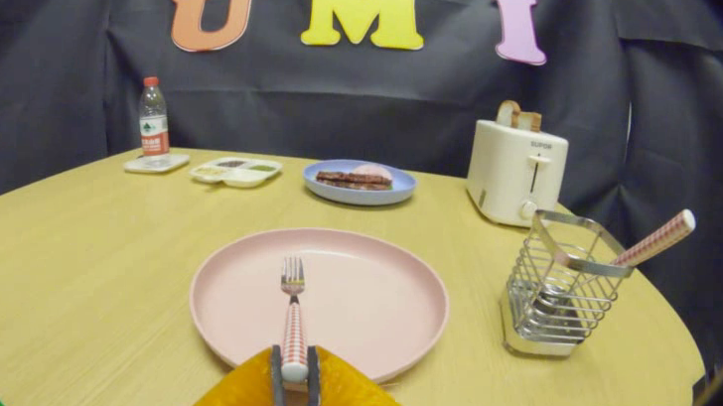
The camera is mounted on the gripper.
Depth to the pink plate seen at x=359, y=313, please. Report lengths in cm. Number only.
23.7
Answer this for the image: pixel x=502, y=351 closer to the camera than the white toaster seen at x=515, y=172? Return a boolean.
true
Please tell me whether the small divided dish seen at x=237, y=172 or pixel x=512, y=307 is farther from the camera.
small divided dish seen at x=237, y=172
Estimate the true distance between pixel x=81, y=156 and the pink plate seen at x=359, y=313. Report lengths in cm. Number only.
105.8
